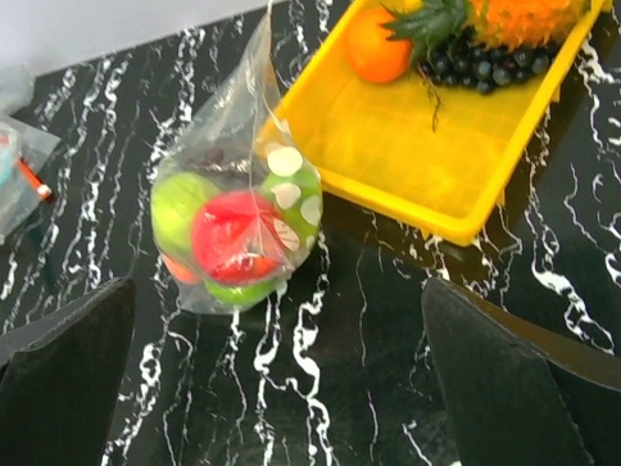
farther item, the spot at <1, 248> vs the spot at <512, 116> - The spot at <1, 248>
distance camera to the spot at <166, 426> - 48 centimeters
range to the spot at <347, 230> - 51 centimeters
